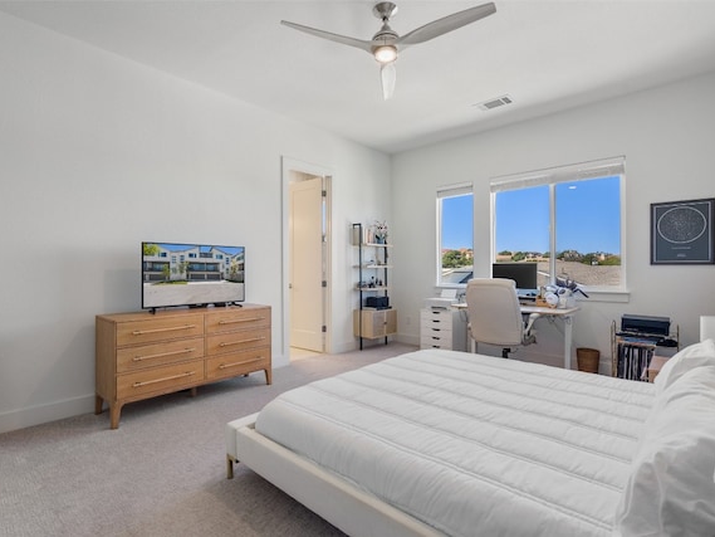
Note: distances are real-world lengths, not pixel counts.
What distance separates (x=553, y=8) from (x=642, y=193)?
228cm

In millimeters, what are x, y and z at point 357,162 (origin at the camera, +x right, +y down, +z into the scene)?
(2, -1543, 5547)

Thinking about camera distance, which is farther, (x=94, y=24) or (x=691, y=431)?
(x=94, y=24)

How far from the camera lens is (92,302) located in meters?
3.11

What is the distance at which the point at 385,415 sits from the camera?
171 cm

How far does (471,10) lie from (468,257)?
3.57 m

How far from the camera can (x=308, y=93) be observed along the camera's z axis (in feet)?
12.8

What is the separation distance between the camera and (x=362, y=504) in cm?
137

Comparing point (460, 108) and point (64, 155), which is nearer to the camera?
point (64, 155)

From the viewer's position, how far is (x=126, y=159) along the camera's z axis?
330 centimetres

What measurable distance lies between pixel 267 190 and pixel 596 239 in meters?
3.78

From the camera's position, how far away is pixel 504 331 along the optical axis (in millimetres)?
3651

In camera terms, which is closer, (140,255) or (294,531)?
(294,531)

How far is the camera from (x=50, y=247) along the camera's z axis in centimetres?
289

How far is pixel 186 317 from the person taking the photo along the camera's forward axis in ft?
10.3

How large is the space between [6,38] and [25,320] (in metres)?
2.03

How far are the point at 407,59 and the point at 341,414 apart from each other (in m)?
2.93

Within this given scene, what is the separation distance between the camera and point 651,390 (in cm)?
200

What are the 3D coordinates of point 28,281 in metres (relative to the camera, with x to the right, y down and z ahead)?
(-2.44, 0.09, 2.80)

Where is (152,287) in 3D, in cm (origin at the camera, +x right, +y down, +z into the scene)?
(-169, 16, 313)

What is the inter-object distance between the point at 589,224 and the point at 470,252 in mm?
1463

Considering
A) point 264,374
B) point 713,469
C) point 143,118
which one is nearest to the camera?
point 713,469

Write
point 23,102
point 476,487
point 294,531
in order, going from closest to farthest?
point 476,487 → point 294,531 → point 23,102
